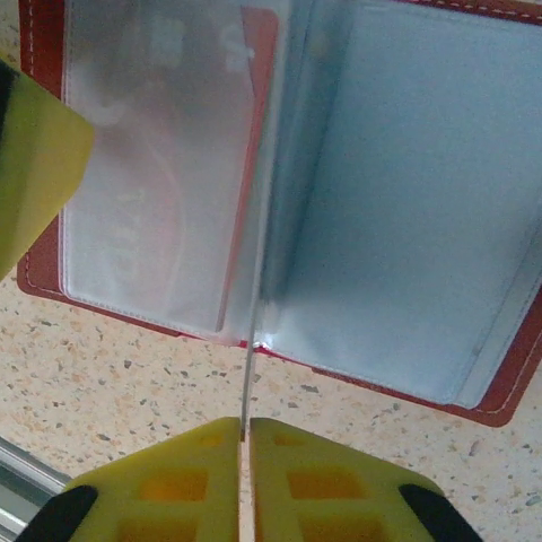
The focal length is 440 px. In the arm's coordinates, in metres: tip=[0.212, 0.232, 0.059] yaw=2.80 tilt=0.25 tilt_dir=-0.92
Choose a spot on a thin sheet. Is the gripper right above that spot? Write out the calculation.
Thin sheet: at (256, 226)
Spot straight below the gripper: (273, 348)
Gap right in the picture ≈ -0.005 m
Gap up in the picture ≈ 0.038 m
Picture right, in the arm's axes = (cos(yaw), sin(yaw)) = (cos(2.80), sin(2.80)) = (-0.942, 0.335)
Picture up, in the arm's axes = (-sin(yaw), cos(yaw)) = (-0.335, -0.942)
Move = gap right · picture right + gap up · picture up = -0.005 · (-0.942, 0.335) + 0.038 · (-0.335, -0.942) = (-0.008, -0.037) m
Target = tip + move = (0.212, 0.232) + (-0.008, -0.037) = (0.204, 0.195) m
Length of the move = √((-0.008)² + (-0.037)²) = 0.038 m
Lined up (within 0.02 m)? 0.038 ≥ 0.02, so no
